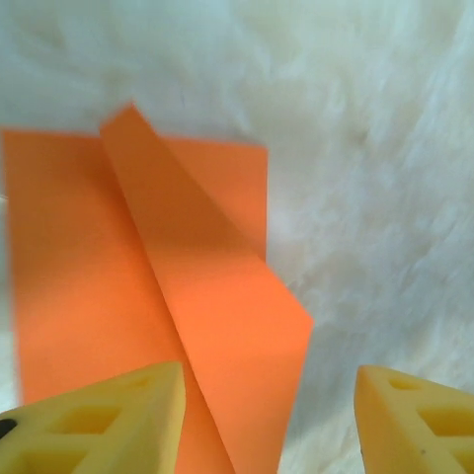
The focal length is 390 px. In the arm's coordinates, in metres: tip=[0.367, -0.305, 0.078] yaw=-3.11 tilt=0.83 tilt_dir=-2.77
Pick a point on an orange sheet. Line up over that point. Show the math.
Orange sheet: at (112, 301)
Going straight down, the gripper lands at: (143, 311)
Error right in the image ≈ -0.011 m
Error up in the image ≈ 0.006 m
Image right, in the arm's axes = (cos(yaw), sin(yaw)) = (cos(-3.11), sin(-3.11)) = (-1.000, -0.032)
Image up, in the arm's axes = (-sin(yaw), cos(yaw)) = (0.032, -1.000)
Move = error right · image right + error up · image up = -0.011 · (-1.000, -0.032) + 0.006 · (0.032, -1.000) = (0.011, -0.006) m
Target = tip + move = (0.367, -0.305) + (0.011, -0.006) = (0.378, -0.311) m
Length of the move = √(0.011² + (-0.006)²) = 0.013 m
Already lined up (within 0.02 m)? 0.013 < 0.02, so yes
